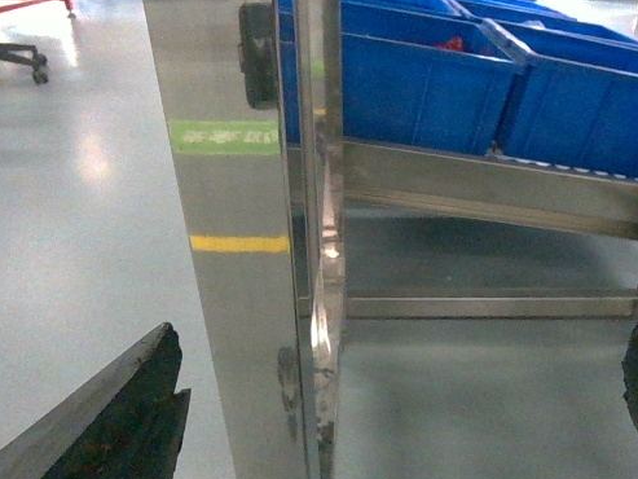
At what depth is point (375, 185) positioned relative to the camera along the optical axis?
0.849m

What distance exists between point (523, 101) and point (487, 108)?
5.9 cm

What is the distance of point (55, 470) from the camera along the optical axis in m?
0.068

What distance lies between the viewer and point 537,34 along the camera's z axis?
3.488 feet

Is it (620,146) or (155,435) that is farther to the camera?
(620,146)

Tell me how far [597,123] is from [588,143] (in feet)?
0.119

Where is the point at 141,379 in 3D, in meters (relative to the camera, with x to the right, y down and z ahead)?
(-0.028, 0.023, 0.087)

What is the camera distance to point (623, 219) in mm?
855

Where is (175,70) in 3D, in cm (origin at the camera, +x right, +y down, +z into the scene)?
(-4.4, -5.2, 16.2)

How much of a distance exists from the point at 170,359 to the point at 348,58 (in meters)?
0.755

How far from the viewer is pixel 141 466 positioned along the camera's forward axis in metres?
0.085

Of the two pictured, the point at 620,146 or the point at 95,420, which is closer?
the point at 95,420

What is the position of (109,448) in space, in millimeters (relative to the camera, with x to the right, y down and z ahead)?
(-30, 30, 78)

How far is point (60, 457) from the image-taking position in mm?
69

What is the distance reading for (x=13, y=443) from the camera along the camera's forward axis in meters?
0.073

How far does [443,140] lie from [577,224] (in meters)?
0.277

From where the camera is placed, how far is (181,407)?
100mm

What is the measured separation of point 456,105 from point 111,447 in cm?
81.6

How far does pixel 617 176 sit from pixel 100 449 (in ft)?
3.100

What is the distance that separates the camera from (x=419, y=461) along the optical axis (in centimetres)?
71.5
